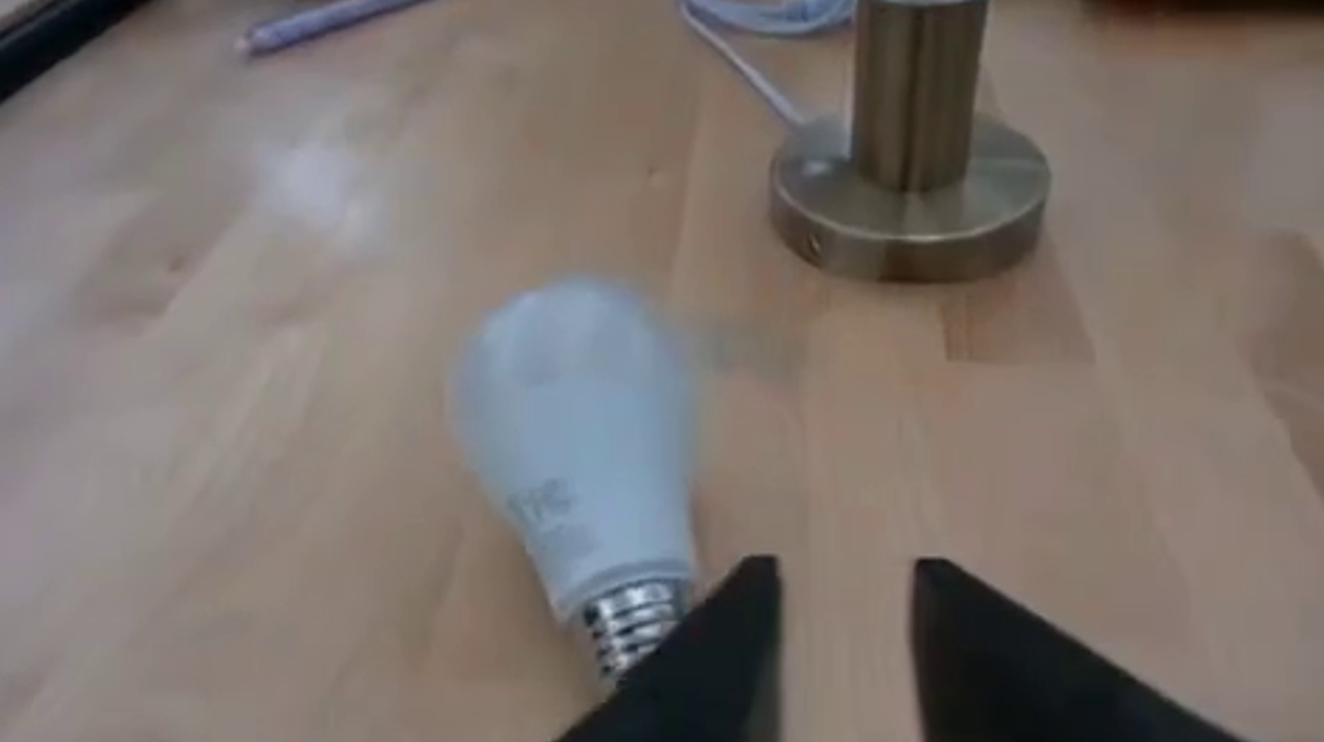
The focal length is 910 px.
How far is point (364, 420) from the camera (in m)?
0.256
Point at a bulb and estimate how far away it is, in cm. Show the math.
Location: (572, 392)
Edges: (510, 520), (689, 419)
Size in the image = √((689 - 510)² + (520 - 419)²) = 206 px
True size ≈ 4.4 cm
Depth = focal length · true size / size in the image = 910 · 4.4 / 206 = 19.4 cm
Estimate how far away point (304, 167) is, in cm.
36.5
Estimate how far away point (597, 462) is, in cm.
18.4
